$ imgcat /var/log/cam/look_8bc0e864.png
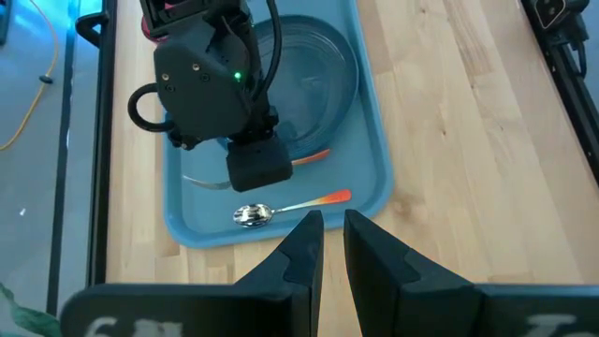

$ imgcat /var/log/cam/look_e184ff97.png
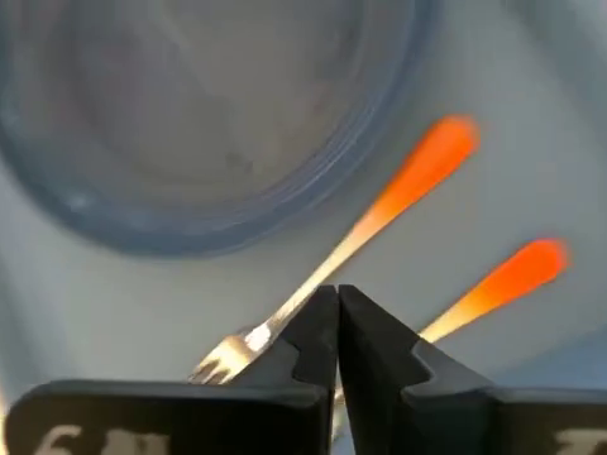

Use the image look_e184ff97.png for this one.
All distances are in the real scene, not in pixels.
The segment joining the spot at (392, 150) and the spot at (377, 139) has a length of 0.3 inches.
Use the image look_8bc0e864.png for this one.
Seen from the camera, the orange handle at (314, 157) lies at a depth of 17.4 inches.
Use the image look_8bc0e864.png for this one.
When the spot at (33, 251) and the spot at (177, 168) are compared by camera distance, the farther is the spot at (33, 251).
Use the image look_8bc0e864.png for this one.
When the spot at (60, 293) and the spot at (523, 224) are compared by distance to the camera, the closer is the spot at (523, 224).
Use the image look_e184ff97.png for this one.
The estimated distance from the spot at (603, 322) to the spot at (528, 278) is 1.2 inches.
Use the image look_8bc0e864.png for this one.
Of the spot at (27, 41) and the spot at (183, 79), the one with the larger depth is the spot at (27, 41).
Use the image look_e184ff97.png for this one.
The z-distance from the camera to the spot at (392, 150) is 7.0 inches.
